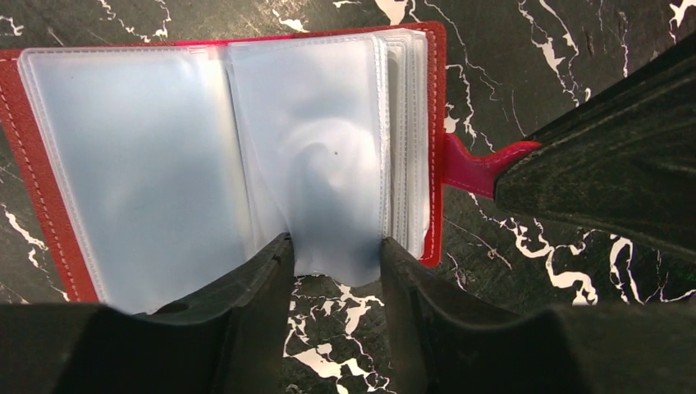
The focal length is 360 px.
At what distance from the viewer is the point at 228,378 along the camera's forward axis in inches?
2.40

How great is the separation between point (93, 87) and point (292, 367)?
154 mm

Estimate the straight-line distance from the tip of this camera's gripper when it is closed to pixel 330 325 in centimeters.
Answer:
6.0

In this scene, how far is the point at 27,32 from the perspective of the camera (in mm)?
119

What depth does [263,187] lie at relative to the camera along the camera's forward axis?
0.132m

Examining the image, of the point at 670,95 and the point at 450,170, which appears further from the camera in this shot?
the point at 450,170

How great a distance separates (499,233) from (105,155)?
19.1cm

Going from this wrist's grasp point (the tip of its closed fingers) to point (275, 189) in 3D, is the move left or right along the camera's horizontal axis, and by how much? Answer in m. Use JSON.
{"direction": "left", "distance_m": 0.022}

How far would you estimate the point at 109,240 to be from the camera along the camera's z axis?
4.97 inches

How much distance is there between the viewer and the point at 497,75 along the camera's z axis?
0.566ft

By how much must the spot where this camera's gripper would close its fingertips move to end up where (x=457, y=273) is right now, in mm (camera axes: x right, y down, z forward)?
(68, 24, 51)

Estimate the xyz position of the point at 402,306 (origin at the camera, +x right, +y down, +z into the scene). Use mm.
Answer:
(15, 26, 87)

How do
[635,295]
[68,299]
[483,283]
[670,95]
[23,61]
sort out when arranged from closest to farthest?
[670,95]
[23,61]
[68,299]
[483,283]
[635,295]

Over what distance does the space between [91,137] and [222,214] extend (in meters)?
0.049

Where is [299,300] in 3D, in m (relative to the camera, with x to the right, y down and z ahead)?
(-0.021, 0.050, 0.176)

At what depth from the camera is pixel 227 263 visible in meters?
0.140

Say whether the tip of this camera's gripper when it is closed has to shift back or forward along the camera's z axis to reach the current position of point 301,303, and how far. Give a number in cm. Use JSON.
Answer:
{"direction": "forward", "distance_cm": 2.8}

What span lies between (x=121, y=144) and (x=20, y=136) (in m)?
0.030

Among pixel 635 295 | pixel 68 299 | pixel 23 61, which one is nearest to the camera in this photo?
pixel 23 61

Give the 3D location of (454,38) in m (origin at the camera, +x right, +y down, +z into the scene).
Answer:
(0.052, -0.074, 0.161)

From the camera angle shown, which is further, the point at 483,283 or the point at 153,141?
the point at 483,283

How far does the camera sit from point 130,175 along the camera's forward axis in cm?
12.1

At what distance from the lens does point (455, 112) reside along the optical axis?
6.76 inches

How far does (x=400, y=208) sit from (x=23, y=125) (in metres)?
0.129

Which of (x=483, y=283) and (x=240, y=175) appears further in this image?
(x=483, y=283)

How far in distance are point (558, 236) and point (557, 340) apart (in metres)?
0.215

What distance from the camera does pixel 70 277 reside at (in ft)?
0.435
